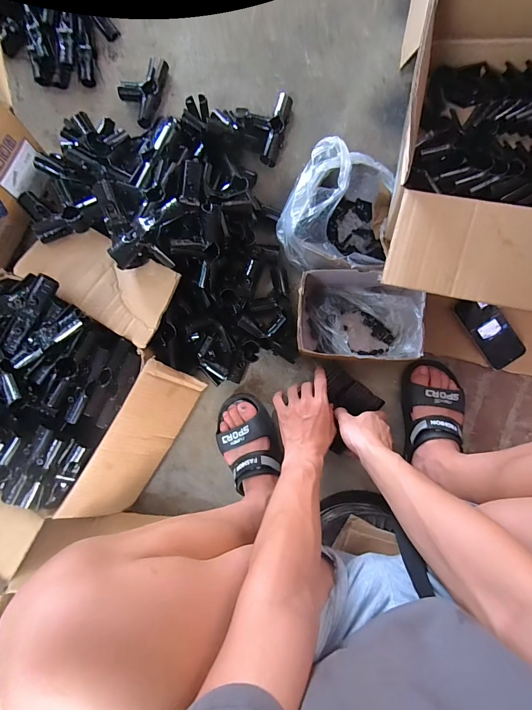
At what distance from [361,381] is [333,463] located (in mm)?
166

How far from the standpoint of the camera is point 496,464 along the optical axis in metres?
0.44

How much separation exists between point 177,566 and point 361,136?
0.79 metres

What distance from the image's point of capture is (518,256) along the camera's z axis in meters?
0.46

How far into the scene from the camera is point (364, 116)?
27.34 inches

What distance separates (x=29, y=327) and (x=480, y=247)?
67.5 centimetres

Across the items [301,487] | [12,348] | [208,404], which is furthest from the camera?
[208,404]

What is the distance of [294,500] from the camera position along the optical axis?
41.3 centimetres

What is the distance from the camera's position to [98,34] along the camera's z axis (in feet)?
2.39

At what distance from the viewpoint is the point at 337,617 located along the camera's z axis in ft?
1.25

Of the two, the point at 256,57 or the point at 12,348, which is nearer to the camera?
the point at 12,348

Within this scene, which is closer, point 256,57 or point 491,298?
point 491,298

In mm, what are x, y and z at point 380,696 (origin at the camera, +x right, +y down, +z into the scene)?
(84, 253, 253)

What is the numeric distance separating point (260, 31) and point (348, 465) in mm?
902

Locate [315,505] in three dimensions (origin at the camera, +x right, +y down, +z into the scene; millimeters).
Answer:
(61, 186, 424)

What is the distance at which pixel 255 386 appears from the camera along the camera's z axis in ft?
2.22

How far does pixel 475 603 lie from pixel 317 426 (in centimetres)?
27.6

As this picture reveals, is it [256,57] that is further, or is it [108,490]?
[256,57]

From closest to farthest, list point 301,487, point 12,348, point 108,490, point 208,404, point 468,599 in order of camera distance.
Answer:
point 468,599 < point 301,487 < point 12,348 < point 108,490 < point 208,404

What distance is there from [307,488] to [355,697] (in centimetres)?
20.7

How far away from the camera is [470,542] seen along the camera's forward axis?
0.33 m

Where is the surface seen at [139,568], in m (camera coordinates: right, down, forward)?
(-0.106, 0.178, 0.285)

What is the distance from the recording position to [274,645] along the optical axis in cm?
26.2
